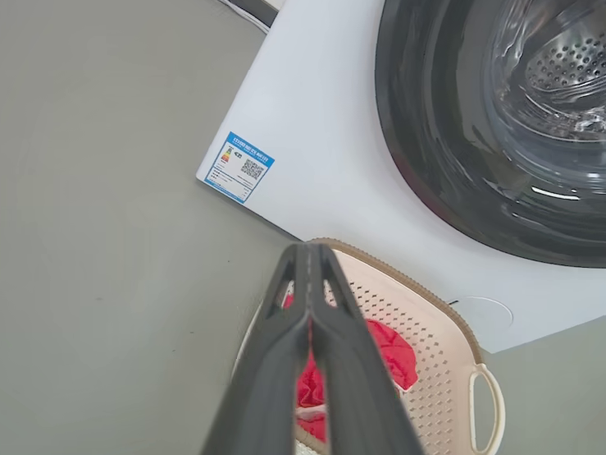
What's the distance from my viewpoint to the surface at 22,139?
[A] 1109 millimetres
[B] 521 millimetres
B
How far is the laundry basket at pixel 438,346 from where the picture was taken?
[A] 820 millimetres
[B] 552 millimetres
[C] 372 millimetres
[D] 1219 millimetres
B
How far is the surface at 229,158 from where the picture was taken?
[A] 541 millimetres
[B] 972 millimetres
A
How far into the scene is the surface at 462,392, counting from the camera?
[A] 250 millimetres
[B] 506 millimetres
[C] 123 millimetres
B
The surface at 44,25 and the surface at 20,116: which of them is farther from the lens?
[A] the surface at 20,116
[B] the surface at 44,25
B
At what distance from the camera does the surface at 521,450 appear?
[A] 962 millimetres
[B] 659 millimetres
B
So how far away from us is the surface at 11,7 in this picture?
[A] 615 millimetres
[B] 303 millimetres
A
